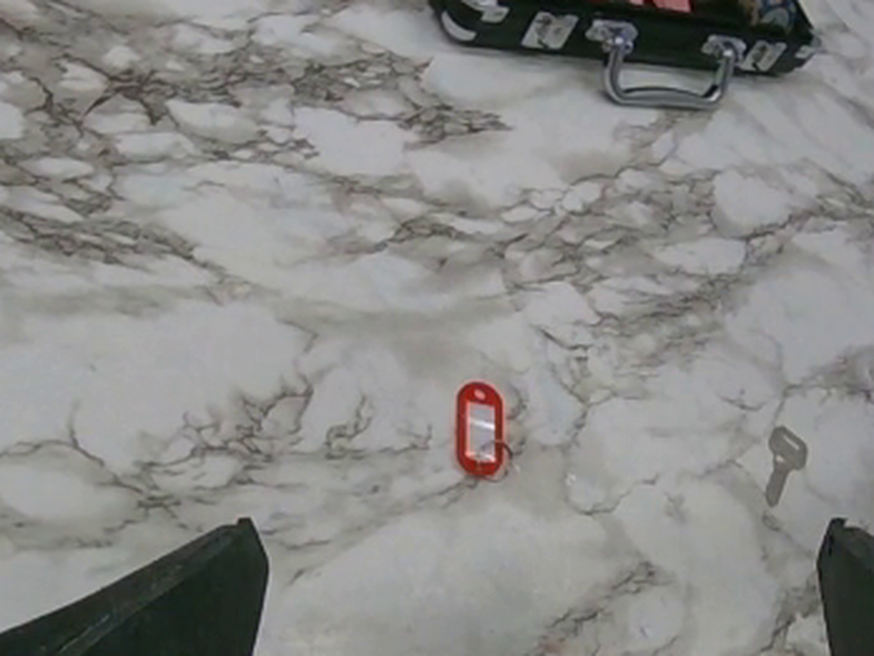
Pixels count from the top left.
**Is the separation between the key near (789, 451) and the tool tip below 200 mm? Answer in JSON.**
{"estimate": false}

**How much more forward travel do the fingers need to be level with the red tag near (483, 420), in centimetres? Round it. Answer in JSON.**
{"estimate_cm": 21}

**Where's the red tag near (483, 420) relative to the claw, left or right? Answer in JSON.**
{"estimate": "left"}

